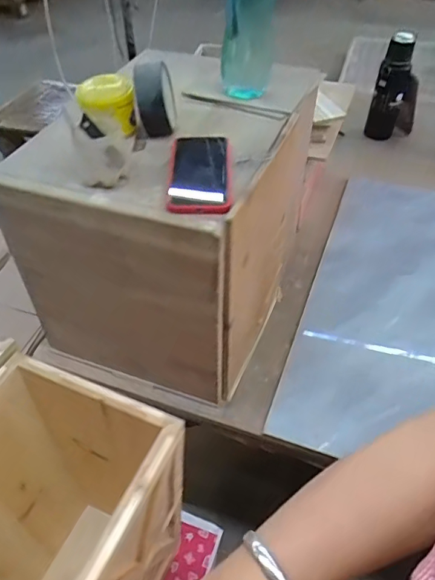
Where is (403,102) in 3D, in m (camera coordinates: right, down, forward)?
(0.489, -0.493, 1.294)

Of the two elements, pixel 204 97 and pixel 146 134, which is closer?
pixel 146 134

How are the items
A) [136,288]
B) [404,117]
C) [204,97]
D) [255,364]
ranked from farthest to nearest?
[404,117]
[255,364]
[204,97]
[136,288]

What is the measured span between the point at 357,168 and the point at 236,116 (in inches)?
26.33

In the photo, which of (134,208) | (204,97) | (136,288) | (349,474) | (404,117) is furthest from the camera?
(404,117)

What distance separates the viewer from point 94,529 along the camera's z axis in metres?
0.840

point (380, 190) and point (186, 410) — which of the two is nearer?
point (186, 410)

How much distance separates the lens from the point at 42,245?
66.7 cm

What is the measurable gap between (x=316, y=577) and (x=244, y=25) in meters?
0.686

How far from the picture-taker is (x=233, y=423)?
766 millimetres

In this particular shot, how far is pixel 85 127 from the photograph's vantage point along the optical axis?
23.08 inches

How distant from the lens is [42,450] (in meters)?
0.696

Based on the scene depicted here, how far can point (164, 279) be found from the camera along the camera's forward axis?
631 mm

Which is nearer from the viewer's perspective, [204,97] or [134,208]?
[134,208]

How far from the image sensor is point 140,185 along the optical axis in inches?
23.75

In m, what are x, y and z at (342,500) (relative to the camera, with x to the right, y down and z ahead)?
(0.080, 0.137, 0.301)

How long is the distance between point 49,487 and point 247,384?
1.207 feet

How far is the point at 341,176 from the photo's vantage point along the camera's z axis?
4.214 feet

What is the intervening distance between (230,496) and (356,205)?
966 mm

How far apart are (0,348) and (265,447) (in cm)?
44.2

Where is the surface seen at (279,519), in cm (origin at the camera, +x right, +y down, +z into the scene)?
(4.2, 15.5, 31.2)

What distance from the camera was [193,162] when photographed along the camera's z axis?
26.60 inches

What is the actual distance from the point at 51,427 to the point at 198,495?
0.920m
